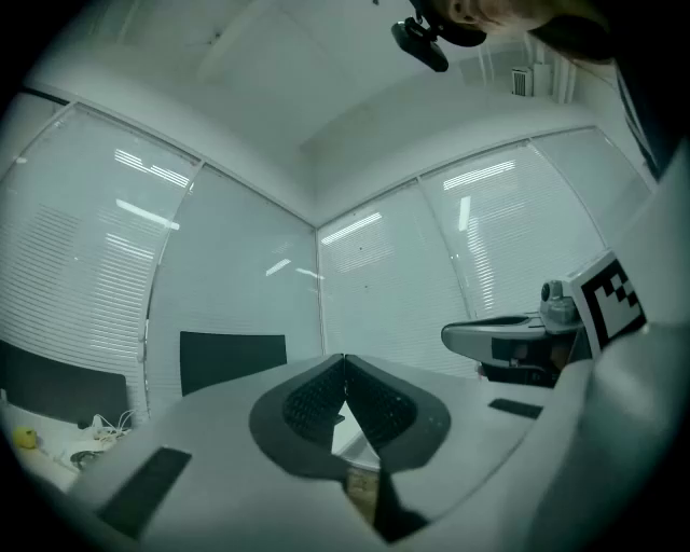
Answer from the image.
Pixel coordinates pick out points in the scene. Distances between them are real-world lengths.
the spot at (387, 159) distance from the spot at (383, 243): 96 cm
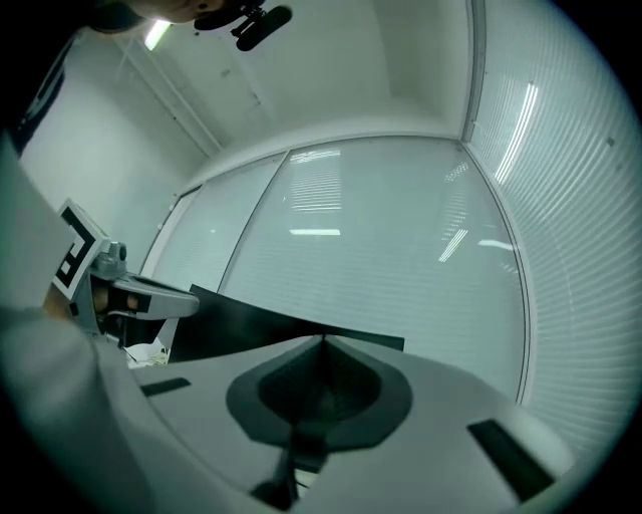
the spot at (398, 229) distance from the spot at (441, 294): 27 cm
